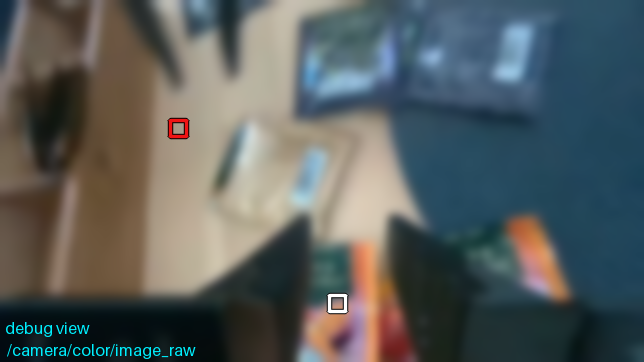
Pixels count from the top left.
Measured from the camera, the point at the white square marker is 15.0 centimetres away.
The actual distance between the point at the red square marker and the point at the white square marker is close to 15.8 centimetres.
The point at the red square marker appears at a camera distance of 22.4 centimetres.
